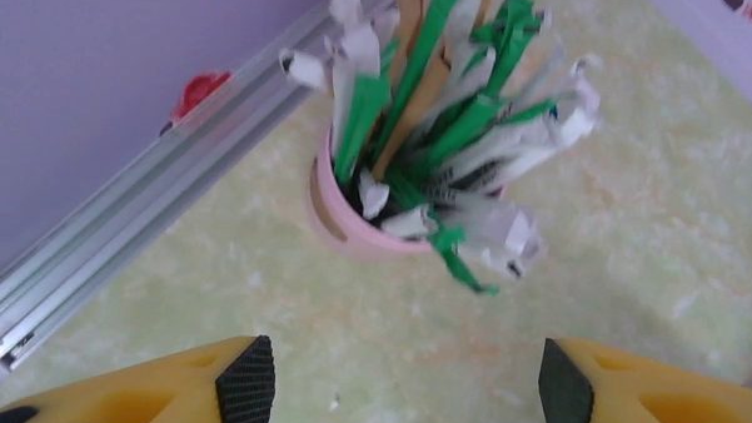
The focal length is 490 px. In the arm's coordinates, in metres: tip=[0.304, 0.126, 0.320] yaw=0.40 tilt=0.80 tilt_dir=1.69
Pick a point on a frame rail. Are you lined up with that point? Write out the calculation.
Frame rail: pixel (150, 200)
Going straight down, the gripper lands at: (297, 307)
Error right in the picture: about -0.119 m
Error up in the picture: about 0.081 m
Picture right, in the arm's axes = (cos(yaw), sin(yaw)) = (cos(0.40), sin(0.40)) = (0.921, 0.389)
Picture up, in the arm's axes = (-sin(yaw), cos(yaw)) = (-0.389, 0.921)
Move = error right * picture right + error up * picture up = -0.119 * (0.921, 0.389) + 0.081 * (-0.389, 0.921) = (-0.141, 0.028) m
Goal = tip + move = (0.304, 0.126) + (-0.141, 0.028) = (0.163, 0.154) m
Length of the move = sqrt((-0.141)^2 + 0.028^2) = 0.144 m
Lined up (within 0.02 m)? 0.144 >= 0.02, so no
